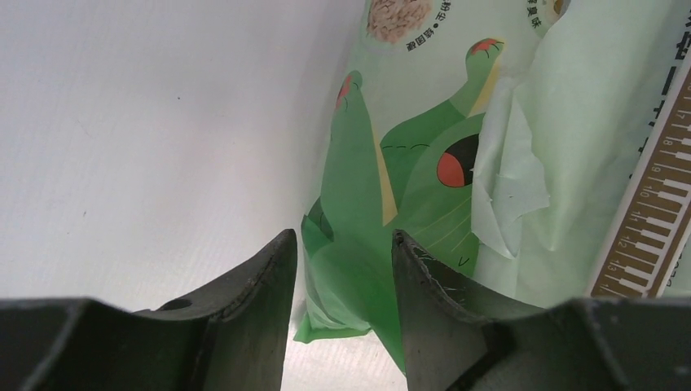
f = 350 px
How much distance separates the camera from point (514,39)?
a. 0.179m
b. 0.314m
a. 0.179m
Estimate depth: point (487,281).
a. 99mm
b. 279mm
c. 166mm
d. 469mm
c. 166mm
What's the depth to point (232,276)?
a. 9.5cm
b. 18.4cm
a. 9.5cm
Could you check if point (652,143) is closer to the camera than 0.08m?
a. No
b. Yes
a. No
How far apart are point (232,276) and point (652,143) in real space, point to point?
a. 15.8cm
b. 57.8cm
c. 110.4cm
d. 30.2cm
a. 15.8cm
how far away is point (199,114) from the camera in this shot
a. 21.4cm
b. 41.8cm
a. 21.4cm
